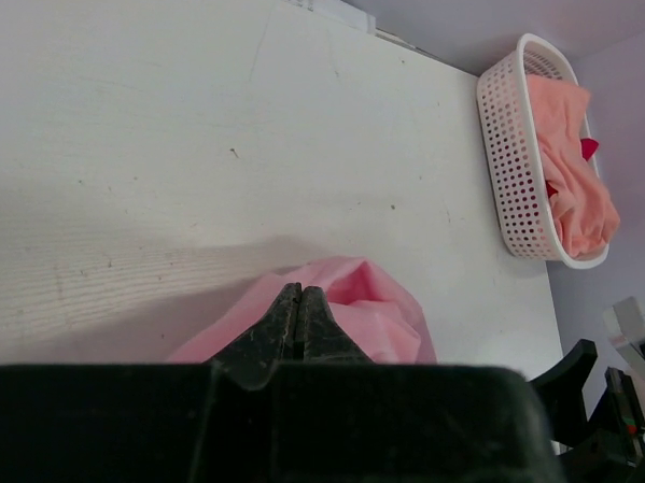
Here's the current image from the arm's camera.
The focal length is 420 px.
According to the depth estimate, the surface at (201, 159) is 0.348 m from the camera.
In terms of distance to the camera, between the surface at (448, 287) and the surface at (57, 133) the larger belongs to the surface at (448, 287).
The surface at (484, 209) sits 0.627 m from the camera.
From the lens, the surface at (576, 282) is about 0.757 m away.
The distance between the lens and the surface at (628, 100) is 0.698 m.
